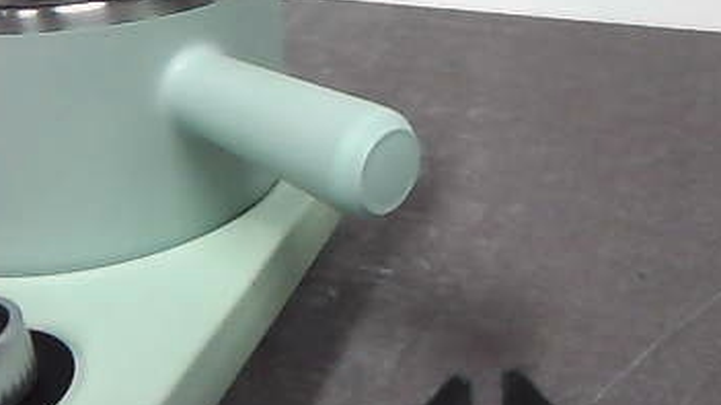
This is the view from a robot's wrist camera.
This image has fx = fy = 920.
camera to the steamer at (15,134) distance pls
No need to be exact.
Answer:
27 centimetres
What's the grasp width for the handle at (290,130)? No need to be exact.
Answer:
3 centimetres
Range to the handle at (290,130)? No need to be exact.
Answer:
25 centimetres
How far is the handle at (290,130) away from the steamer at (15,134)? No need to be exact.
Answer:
9 centimetres
